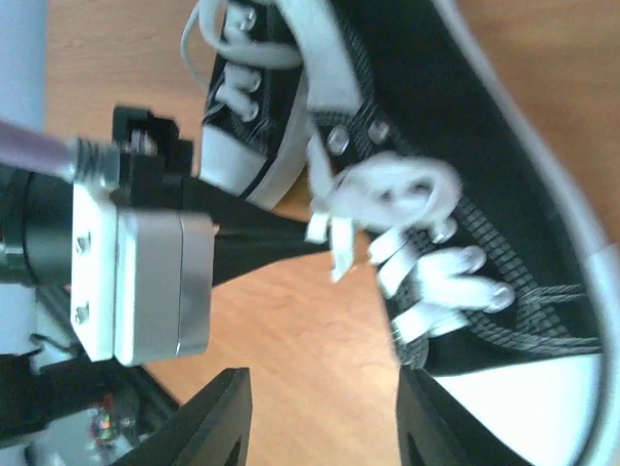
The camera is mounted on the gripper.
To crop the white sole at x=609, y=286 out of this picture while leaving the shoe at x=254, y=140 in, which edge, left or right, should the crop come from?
Right.
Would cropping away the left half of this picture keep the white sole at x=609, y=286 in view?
Yes.
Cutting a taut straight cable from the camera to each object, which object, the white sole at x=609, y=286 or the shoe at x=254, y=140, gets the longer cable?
The shoe.
